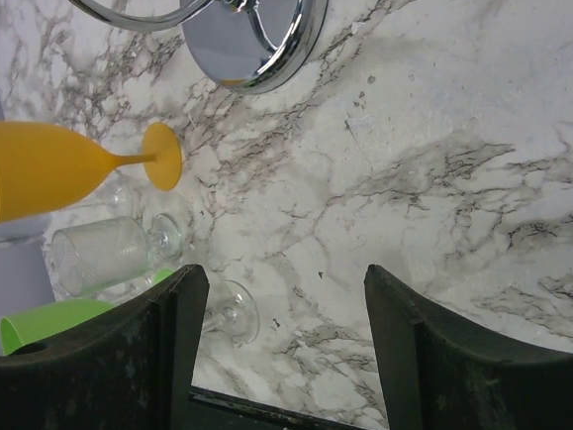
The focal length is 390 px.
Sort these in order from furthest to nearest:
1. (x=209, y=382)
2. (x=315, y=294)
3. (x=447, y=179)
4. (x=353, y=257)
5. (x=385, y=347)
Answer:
(x=209, y=382), (x=315, y=294), (x=353, y=257), (x=447, y=179), (x=385, y=347)

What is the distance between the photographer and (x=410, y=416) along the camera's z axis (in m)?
0.09

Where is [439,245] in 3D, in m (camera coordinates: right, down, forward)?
(0.102, 0.020, 0.254)

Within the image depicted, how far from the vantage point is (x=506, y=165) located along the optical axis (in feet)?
0.72

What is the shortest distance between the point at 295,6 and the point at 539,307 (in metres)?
0.25

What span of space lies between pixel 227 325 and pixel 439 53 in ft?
1.07

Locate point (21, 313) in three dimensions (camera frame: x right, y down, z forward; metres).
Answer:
(-0.245, 0.091, 0.360)

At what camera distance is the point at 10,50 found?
25.93 inches

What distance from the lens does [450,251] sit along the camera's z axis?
0.25m

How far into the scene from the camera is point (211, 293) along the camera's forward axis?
0.43 meters

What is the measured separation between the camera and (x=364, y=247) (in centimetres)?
29.2

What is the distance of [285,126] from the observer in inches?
12.57

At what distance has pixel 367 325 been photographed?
0.30m

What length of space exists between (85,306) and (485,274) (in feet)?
1.18

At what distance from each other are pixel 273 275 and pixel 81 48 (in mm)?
400

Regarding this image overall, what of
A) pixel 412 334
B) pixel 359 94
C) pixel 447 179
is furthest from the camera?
pixel 359 94

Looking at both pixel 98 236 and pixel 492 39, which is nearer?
pixel 492 39

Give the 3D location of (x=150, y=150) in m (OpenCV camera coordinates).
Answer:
(-0.153, -0.073, 0.443)

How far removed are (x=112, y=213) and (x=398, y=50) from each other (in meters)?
0.44

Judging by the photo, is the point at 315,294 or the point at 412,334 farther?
the point at 315,294

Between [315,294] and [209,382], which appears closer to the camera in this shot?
[315,294]

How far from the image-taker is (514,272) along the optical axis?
228 millimetres
